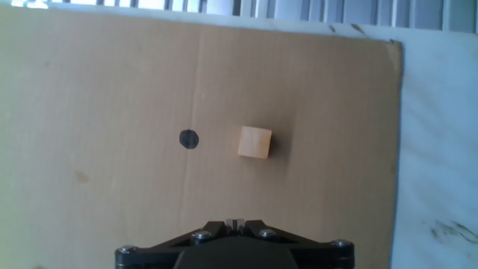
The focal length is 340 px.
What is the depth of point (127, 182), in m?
0.359
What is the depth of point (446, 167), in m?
0.366
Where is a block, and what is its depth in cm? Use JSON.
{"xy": [255, 143], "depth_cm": 33.9}
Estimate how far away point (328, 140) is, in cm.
36.4
